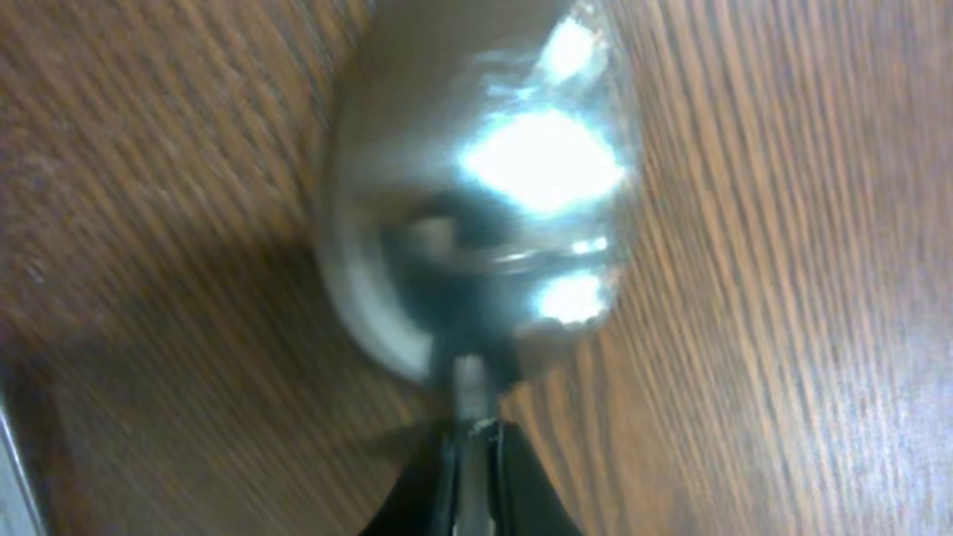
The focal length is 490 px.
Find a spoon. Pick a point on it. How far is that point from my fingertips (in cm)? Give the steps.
Where the fingertips would meet: at (471, 443), depth ≈ 9.5 cm
Spoon: at (481, 151), depth ≈ 7.5 cm
Forward = object depth - fingertip depth = 7.5 - 9.5 = -2.0 cm
Right of the fingertips ≈ 0.2 cm
Down from the fingertips ≈ -5.3 cm
Straight-line distance = √(forward² + right² + down²) = √((-2.0)² + 0.2² + (-5.3)²) = 5.7 cm
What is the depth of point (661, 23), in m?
0.070
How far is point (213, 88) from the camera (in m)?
0.072
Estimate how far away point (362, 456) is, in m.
0.097
